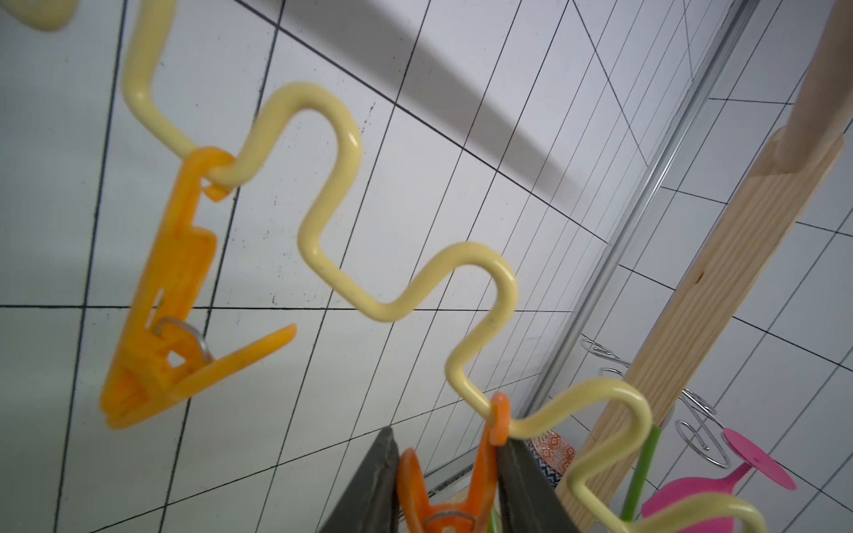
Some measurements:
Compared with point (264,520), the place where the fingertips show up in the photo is higher.
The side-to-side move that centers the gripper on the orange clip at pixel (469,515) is 8 mm to the right.
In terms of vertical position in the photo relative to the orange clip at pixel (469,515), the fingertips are further up.
